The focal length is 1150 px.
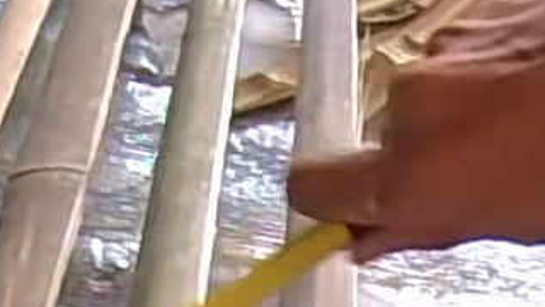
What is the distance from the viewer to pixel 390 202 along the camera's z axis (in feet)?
1.18

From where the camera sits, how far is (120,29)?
2.521 ft

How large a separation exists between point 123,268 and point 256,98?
0.14 m

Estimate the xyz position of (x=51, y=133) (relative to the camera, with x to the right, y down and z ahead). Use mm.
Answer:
(-123, -11, 671)

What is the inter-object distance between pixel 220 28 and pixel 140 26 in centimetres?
10.6

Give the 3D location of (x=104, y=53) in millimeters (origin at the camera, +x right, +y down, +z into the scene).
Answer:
(-104, -63, 740)

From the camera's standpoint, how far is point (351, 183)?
1.198 feet

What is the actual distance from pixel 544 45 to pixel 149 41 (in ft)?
1.54

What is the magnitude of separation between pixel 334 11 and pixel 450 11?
0.08 meters

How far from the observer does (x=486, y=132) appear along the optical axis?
34.7cm

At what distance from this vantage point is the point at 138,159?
2.364 ft

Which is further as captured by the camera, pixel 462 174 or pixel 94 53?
pixel 94 53

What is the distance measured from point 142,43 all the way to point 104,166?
10.7 centimetres

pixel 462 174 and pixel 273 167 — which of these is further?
pixel 273 167

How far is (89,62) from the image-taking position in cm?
73.2

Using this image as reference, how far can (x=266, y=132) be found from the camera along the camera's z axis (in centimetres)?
72.3

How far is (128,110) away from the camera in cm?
75.1

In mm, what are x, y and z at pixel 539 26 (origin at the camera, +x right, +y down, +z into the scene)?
(84, -40, 355)

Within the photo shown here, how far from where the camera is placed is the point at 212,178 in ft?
1.99

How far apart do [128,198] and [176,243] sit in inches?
5.53
